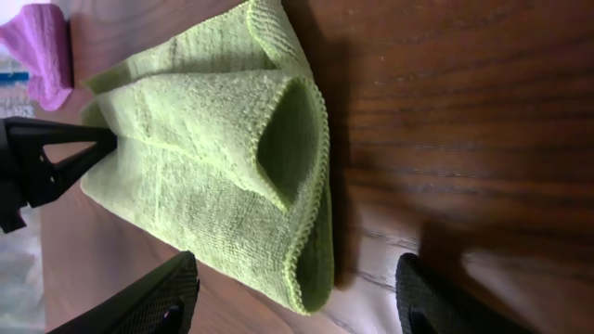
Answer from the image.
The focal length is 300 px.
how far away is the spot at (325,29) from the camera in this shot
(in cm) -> 11.8 cm
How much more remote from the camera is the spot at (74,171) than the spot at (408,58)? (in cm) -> 17.6 cm
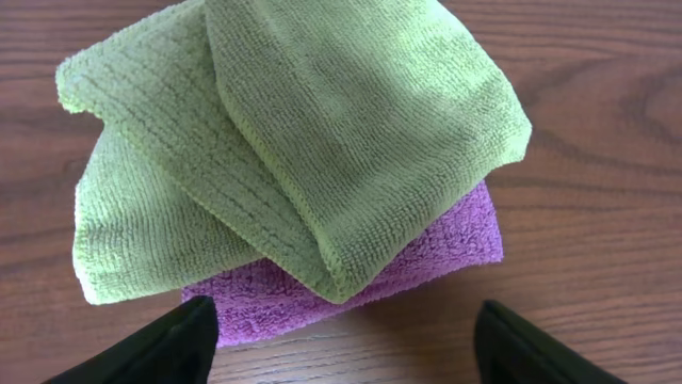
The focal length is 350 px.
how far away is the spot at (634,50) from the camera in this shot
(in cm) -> 22.9 cm
